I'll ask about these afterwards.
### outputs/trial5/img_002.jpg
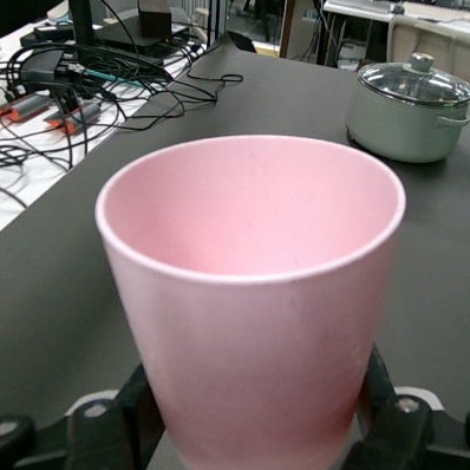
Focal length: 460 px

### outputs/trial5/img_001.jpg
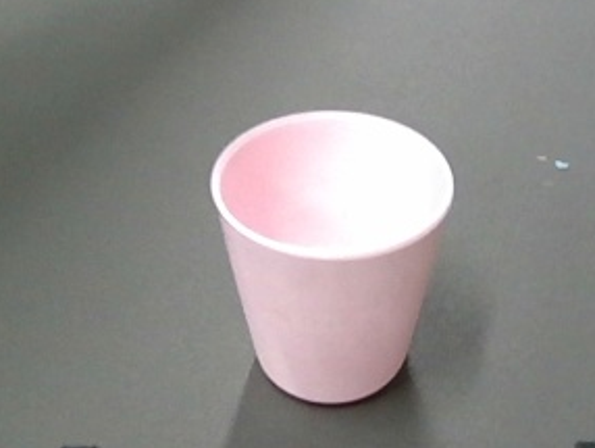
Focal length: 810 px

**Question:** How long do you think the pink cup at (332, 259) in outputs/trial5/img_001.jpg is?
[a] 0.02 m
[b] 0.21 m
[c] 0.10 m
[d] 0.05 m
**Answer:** [c] 0.10 m

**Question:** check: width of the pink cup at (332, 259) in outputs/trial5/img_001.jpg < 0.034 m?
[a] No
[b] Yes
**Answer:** [a] No

